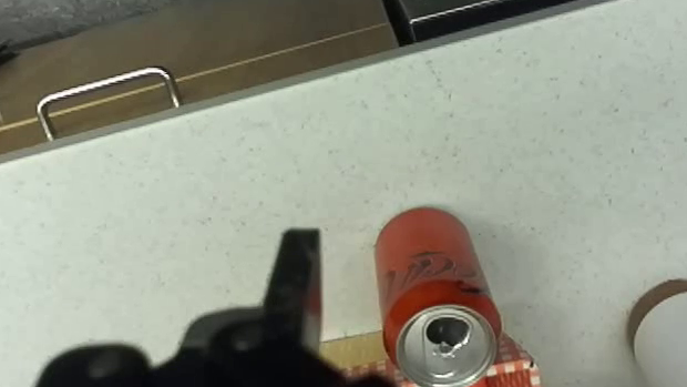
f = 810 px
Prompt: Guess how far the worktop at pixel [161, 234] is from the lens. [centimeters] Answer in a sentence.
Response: The depth of the worktop at pixel [161, 234] is 55.0 cm.

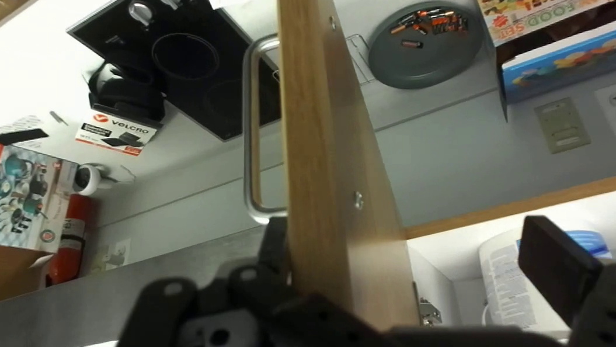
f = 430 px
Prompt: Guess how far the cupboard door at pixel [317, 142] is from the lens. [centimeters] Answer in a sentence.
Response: The depth of the cupboard door at pixel [317, 142] is 15.6 cm.

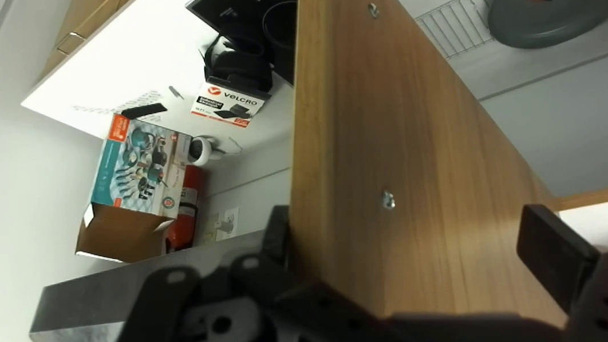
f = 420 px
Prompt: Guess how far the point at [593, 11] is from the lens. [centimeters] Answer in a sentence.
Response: The depth of the point at [593, 11] is 82.8 cm.

